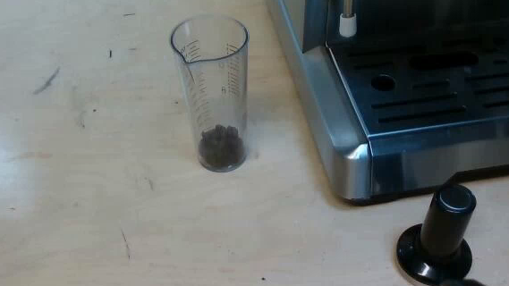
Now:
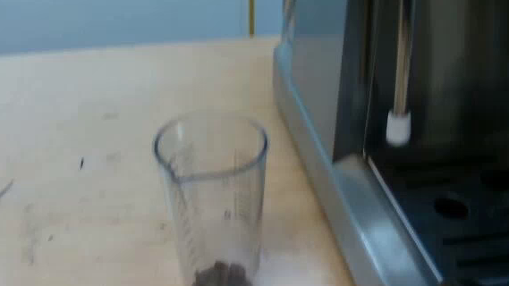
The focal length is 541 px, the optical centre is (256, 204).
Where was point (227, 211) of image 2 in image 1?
[223, 87]
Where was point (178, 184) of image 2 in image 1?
[188, 68]
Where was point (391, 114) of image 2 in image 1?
[342, 15]
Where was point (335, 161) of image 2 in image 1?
[304, 52]
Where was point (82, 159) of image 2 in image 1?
[110, 51]
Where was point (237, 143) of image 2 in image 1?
[229, 37]
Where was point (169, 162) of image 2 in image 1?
[181, 51]
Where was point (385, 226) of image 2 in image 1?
[335, 98]
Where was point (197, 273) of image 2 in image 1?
[203, 132]
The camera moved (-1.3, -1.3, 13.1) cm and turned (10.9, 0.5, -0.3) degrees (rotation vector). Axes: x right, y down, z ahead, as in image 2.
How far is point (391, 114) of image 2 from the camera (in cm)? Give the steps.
Same point in image 1: (342, 15)
Lens distortion: small
Without the rotation = (342, 15) rotated by (-10.9, -0.5, 0.3) degrees = (334, 125)
Disparity in x = 334 - 391 = -57 px
Pixels from centre = 334 - 256 = 78 px
Depth = (focal length · move right - pixels from centre · move ahead) / disparity = (541 · (-1.3) - 78 · 13.1) / (-57) = (-703.3 - 1021.8) / (-57) = -1725.1 / (-57) = 30.3 cm
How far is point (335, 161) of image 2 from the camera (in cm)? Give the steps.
Same point in image 1: (304, 52)
Lens distortion: small
Without the rotation = (304, 52) rotated by (-10.9, -0.5, 0.3) degrees = (298, 159)
Disparity in x = 298 - 335 = -37 px
Pixels from centre = 298 - 256 = 42 px
Depth = (focal length · move right - pixels from centre · move ahead) / disparity = (541 · (-1.3) - 42 · 13.1) / (-37) = (-703.3 - 550.2) / (-37) = -1253.5 / (-37) = 33.9 cm
